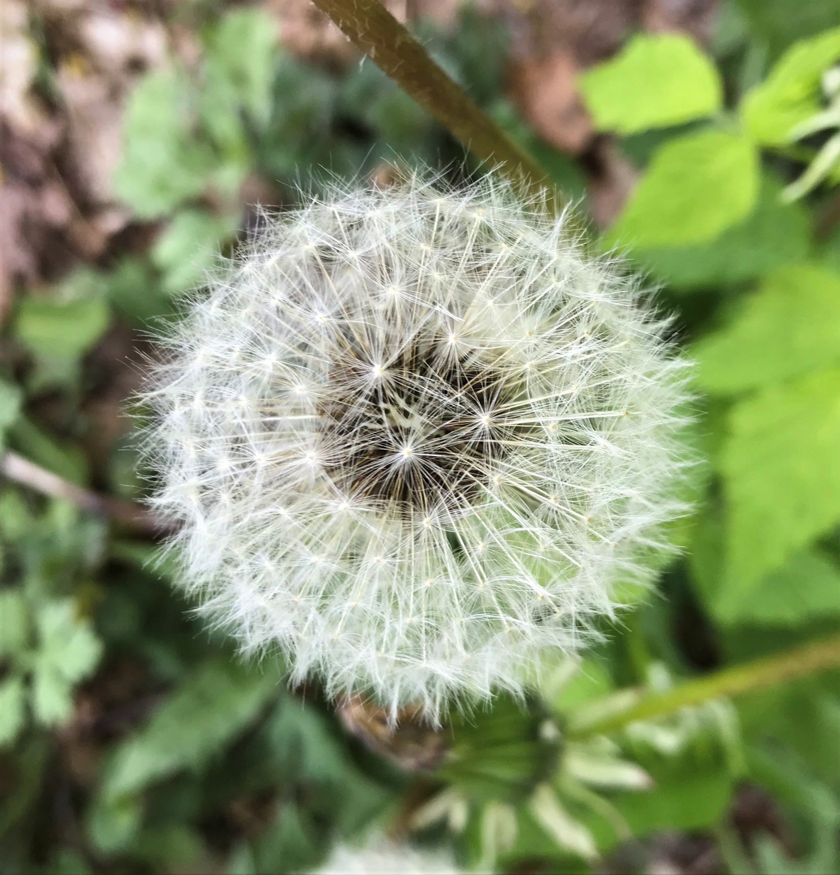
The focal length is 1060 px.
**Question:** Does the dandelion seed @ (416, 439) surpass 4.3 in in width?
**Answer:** Nope.

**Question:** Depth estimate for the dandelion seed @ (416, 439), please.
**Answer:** Roughly 95 mm.

